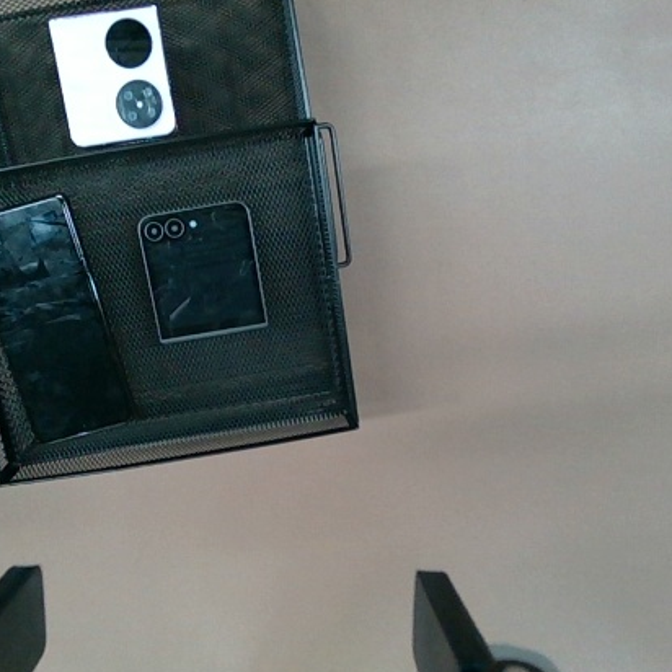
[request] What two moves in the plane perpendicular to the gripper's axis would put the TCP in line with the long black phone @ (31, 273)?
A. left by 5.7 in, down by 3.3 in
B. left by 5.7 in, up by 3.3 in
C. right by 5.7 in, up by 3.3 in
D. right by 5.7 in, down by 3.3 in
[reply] B
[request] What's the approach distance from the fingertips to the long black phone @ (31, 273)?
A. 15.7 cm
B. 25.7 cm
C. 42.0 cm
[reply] B
